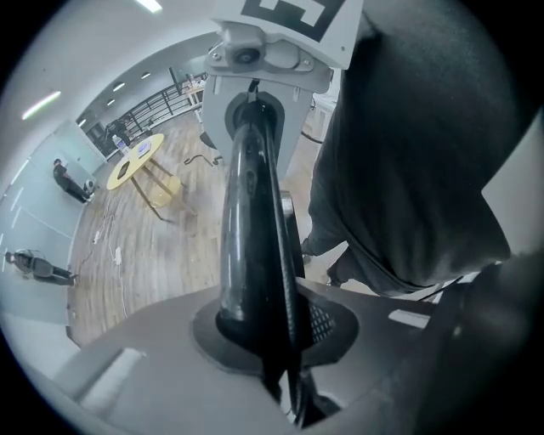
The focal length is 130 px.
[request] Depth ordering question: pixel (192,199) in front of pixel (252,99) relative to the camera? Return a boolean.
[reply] false
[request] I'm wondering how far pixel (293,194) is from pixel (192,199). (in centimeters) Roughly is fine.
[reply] about 108 cm
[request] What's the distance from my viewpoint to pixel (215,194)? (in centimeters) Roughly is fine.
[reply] about 128 cm
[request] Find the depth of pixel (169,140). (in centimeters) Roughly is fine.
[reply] about 208 cm
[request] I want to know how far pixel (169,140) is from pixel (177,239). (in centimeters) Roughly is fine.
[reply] about 241 cm
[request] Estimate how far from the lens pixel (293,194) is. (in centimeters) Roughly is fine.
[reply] about 123 cm
